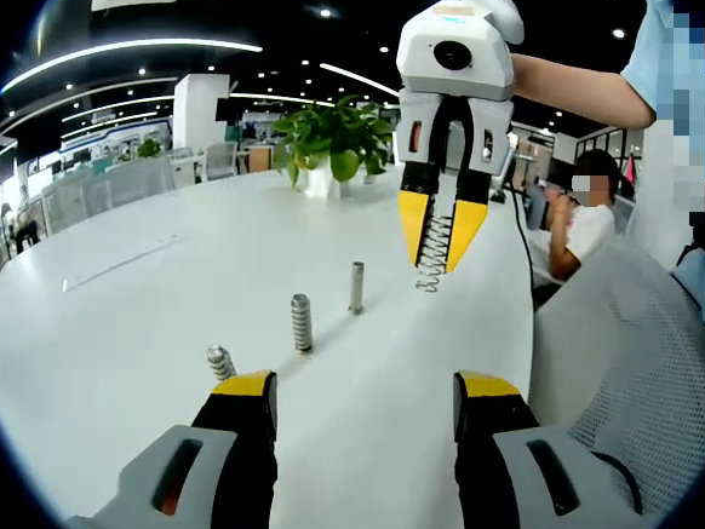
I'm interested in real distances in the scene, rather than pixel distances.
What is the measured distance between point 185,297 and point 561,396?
42.8 cm

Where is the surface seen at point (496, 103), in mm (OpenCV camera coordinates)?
(99, -113, 132)

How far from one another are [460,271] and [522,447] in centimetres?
35.8

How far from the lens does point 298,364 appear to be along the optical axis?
0.682ft

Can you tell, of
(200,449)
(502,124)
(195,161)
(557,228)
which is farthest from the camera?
(195,161)

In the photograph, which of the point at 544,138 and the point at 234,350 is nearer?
the point at 234,350

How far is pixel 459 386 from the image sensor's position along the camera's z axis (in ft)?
0.299

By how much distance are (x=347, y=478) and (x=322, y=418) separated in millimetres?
51

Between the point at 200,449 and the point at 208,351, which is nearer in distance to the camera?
the point at 200,449

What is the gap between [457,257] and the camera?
0.153 metres

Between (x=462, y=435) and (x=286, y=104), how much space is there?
7124mm

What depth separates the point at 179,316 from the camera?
24.0 centimetres

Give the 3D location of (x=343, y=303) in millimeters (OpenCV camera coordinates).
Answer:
(-10, 44, 292)

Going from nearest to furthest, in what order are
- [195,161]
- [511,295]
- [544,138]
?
1. [511,295]
2. [195,161]
3. [544,138]

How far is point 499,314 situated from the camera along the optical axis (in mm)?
283

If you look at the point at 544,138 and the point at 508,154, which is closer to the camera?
the point at 508,154

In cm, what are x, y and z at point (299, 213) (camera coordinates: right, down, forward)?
(-12.3, -11.8, 58.1)

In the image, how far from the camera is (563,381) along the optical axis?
0.164m

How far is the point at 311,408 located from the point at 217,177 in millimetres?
3282

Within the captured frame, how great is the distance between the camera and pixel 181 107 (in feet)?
12.143

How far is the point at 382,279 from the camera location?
347 mm

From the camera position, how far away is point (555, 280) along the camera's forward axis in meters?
0.725

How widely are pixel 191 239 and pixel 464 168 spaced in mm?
475
